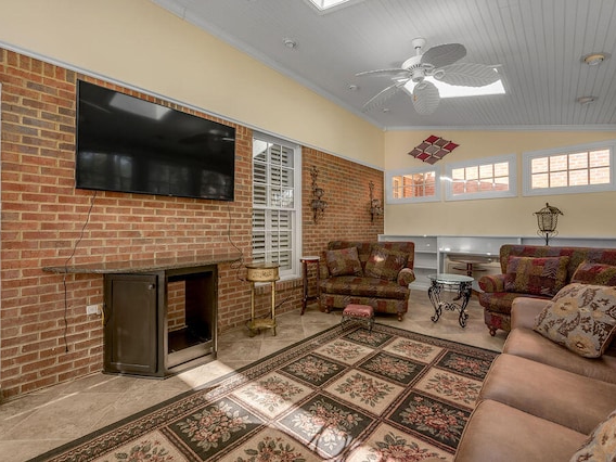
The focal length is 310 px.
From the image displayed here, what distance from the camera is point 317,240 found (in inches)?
192

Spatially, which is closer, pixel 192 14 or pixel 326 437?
pixel 326 437

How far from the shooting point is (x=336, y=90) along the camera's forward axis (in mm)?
4702

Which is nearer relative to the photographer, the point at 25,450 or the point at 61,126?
the point at 25,450

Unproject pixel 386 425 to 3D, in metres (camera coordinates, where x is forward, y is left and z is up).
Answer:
(1.86, -0.47, -1.17)

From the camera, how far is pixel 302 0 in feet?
8.91

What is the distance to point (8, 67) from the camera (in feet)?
6.76

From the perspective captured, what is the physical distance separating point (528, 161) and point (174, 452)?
6.05 meters

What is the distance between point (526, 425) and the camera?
111 centimetres

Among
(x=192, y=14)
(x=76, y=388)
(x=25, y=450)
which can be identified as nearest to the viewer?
(x=25, y=450)

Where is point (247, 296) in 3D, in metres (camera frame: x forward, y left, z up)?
(3.76, 0.75, -0.81)

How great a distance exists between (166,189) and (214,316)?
126cm

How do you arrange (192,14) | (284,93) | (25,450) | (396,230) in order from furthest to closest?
(396,230), (284,93), (192,14), (25,450)

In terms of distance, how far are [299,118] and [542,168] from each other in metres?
3.99

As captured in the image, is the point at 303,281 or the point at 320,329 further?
the point at 303,281

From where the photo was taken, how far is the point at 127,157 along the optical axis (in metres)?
2.56

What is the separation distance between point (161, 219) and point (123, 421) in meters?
1.68

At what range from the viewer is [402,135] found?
6.34 m

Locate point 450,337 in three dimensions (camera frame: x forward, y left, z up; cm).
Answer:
(334, -152, -115)

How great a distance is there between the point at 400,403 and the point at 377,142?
5.23m

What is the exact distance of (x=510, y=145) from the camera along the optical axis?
17.4 ft

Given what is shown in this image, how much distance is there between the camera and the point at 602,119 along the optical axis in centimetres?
440

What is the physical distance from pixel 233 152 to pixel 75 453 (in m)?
2.84
